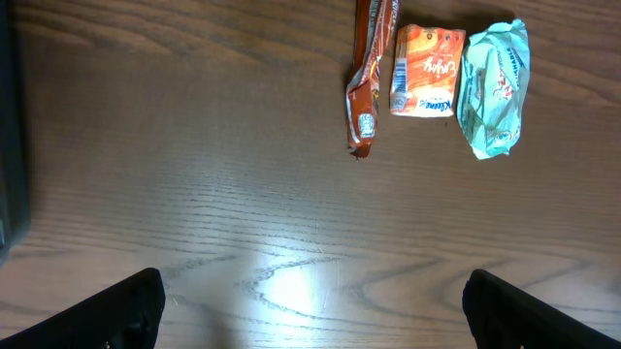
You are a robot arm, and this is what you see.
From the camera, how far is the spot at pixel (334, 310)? roughly 0.339m
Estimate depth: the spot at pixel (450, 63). roughly 0.261m
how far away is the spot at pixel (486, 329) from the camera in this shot roughly 0.084m
